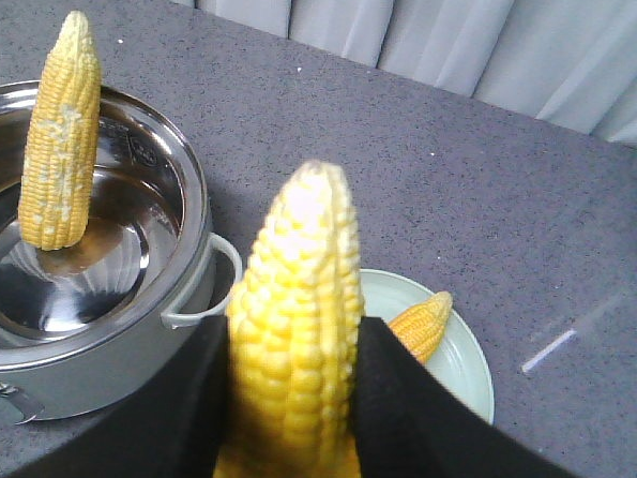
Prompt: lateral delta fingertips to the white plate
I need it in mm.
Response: right: 140

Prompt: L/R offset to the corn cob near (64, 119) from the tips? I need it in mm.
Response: left: 163

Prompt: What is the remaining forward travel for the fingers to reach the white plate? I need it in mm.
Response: 267

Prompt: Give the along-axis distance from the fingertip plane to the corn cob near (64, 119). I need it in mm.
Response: 290

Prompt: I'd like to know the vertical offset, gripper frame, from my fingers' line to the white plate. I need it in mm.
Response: down: 196

